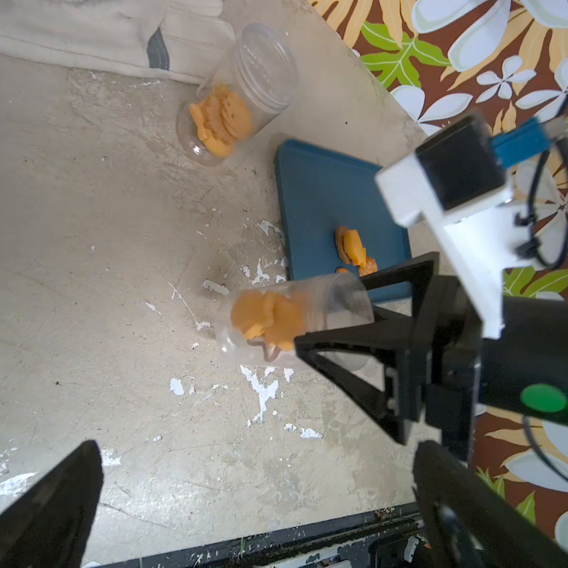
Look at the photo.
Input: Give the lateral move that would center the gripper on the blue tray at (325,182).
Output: 3.9 inches right
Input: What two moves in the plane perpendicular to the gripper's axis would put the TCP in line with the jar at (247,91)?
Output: 0.4 inches left; 3.9 inches up
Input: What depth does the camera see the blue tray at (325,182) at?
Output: 18.5 inches
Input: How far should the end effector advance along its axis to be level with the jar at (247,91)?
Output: 8.8 inches
